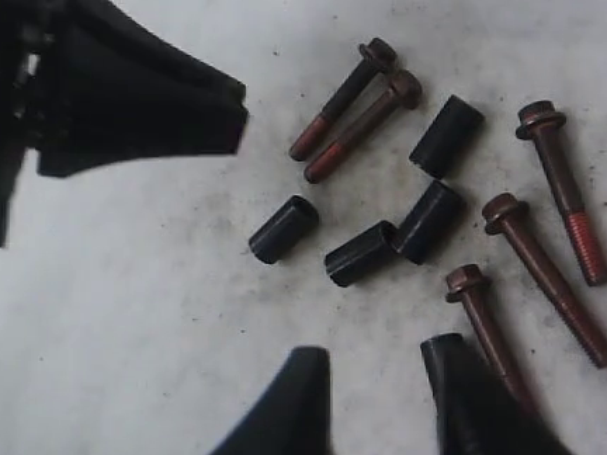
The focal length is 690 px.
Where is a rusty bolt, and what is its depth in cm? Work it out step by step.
Pixel: (378, 59)
Edges: (293, 143), (388, 45)
Size in the image = sqrt((388 - 293)**2 + (143 - 45)**2) = 136 px
True size ~ 6.9 cm
Depth = focal length * true size / size in the image = 690 * 6.9 / 136 = 35.0 cm
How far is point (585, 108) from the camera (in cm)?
27.4
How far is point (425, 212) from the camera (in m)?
0.287
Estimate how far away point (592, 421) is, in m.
0.247
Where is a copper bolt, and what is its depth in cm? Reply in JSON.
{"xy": [465, 284], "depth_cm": 26.8}
